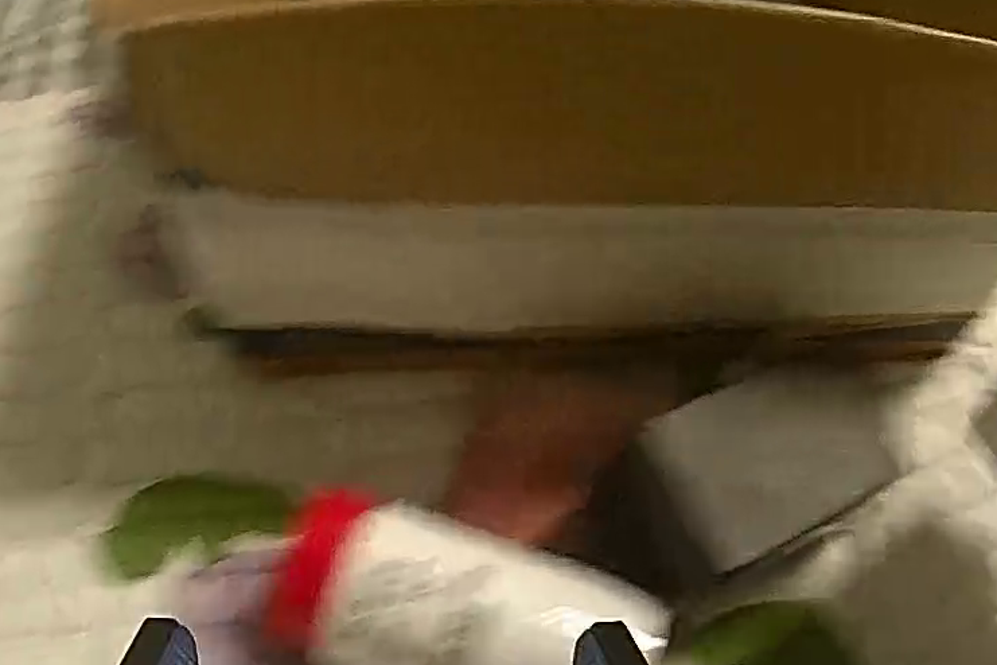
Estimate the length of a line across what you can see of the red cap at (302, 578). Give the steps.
True span ≈ 3.5 cm
Edge pixels: (273, 639), (347, 488)
Span in the image = √((347 − 273)² + (639 − 488)²) = 168 px
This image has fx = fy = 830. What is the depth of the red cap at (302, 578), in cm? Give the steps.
Distance = focal length × true span ÷ span in the image = 830 × 3.5 ÷ 168 = 17.3 cm
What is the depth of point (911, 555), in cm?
17.6
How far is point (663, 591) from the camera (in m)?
0.163
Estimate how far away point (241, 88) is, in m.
0.136
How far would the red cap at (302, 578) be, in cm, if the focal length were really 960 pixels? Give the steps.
Distance = focal length × true span ÷ span in the image = 960 × 3.5 ÷ 168 = 20.0 cm
